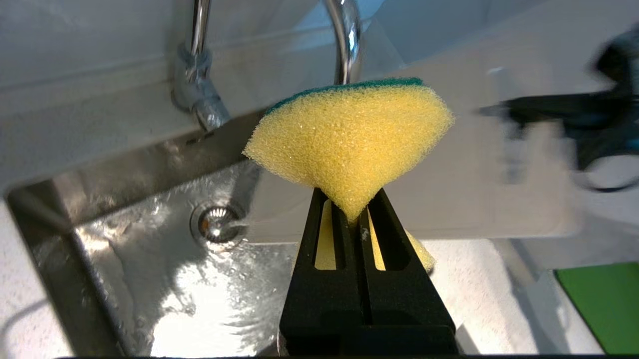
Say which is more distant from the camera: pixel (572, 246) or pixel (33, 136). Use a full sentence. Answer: In terms of distance to the camera, between pixel (572, 246) and pixel (33, 136) the larger belongs to pixel (572, 246).
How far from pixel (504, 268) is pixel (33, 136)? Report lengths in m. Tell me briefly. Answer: The distance of pixel (33, 136) from pixel (504, 268) is about 0.764m.
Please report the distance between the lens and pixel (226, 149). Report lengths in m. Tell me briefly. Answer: Looking through the camera, pixel (226, 149) is about 0.603m away.
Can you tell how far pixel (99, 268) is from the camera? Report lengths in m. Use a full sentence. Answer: The distance from the camera to pixel (99, 268) comes out to 0.542m.
